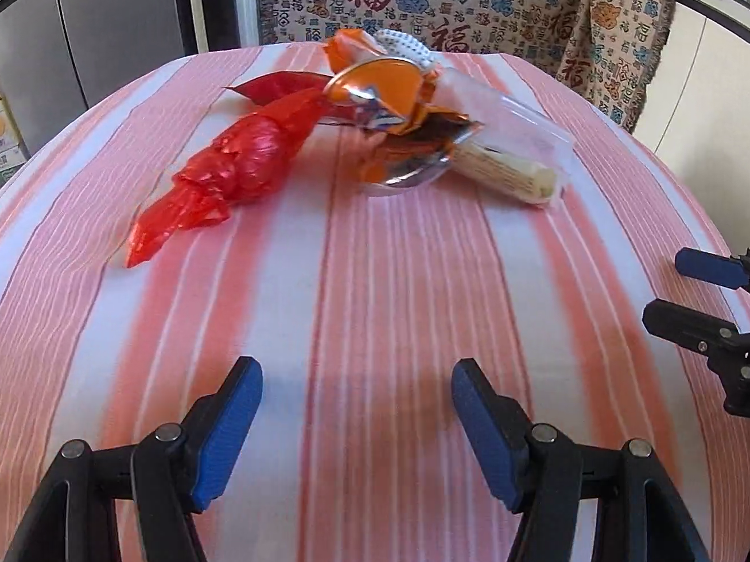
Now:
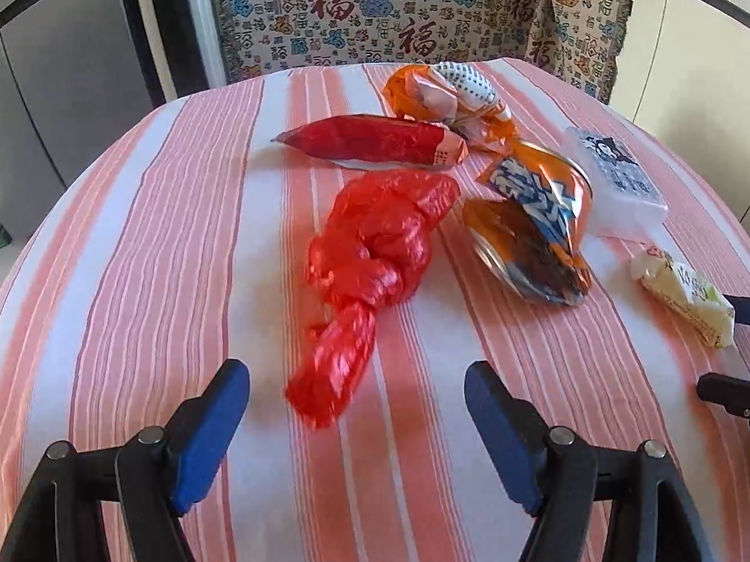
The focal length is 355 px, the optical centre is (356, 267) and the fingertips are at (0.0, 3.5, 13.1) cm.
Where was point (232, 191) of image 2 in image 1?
[189, 127]
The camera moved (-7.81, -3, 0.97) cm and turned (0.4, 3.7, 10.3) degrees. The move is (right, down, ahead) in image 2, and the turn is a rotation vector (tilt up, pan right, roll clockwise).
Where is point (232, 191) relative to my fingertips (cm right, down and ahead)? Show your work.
In image 1: (189, 127)
Lens distortion: too large to triangulate
Depth ≈ 21.3 cm
Right of the camera ≈ -8.0 cm
Down from the camera ≈ -4.8 cm
From the fingertips = (right, down, depth) - fingertips = (-8.0, -4.8, 21.3) - (0.0, 3.5, 13.1) = (-8.0, -8.3, 8.2) cm
Between the fingers? no
